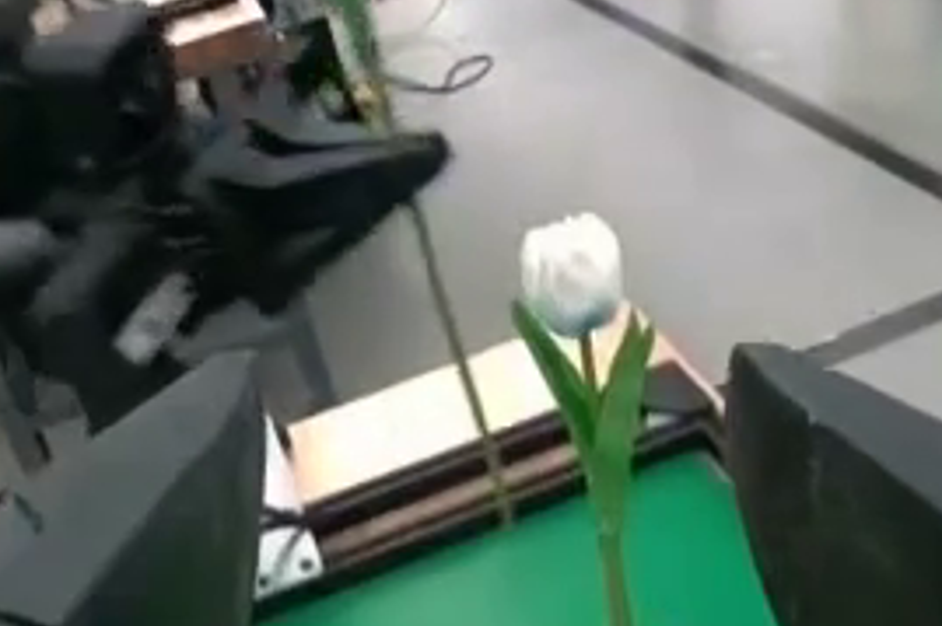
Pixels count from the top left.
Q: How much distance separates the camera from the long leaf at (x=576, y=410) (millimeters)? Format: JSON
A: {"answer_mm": 497}
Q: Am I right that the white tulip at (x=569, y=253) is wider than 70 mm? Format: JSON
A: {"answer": false}
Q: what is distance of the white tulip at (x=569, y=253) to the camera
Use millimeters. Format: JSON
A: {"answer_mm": 473}
